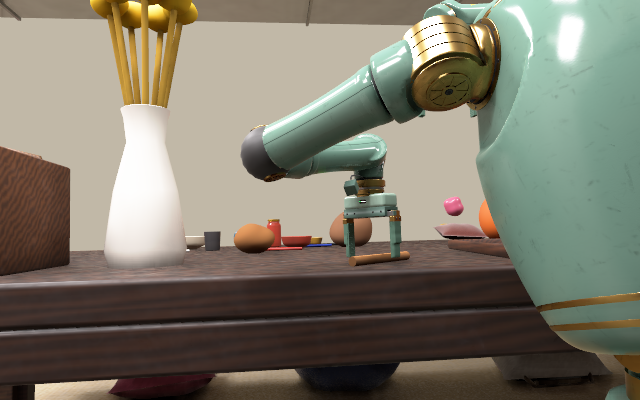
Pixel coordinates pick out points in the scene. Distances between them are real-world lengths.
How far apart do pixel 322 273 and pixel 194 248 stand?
1.455 meters

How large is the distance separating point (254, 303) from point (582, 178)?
551mm

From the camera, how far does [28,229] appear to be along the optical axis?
1.028m

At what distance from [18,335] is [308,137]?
583 millimetres

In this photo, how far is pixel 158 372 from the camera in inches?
31.21

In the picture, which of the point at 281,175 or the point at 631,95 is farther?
the point at 281,175

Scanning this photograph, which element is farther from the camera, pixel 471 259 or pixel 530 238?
pixel 471 259

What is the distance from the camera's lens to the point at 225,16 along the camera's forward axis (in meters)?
5.287

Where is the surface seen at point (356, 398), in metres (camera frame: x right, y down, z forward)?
(0.184, 1.003, 2.357)

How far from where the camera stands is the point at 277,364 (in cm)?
81.4

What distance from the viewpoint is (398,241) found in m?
0.945

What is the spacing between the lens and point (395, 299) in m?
0.844

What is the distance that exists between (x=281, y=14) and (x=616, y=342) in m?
5.340

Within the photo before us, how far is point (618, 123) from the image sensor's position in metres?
0.456

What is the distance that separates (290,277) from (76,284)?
1.188 ft

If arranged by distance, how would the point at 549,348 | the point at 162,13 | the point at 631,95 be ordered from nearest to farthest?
the point at 631,95 < the point at 549,348 < the point at 162,13

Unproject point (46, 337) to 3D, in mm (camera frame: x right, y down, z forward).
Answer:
(-456, 229, 778)

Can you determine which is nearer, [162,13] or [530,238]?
[530,238]

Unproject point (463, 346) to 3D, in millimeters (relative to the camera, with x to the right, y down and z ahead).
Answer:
(262, 267, 851)

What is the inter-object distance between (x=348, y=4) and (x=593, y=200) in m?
5.083

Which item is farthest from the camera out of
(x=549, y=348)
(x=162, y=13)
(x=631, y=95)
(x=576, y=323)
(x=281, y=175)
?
(x=162, y=13)

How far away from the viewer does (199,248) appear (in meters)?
2.308

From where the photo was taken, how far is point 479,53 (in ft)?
1.988
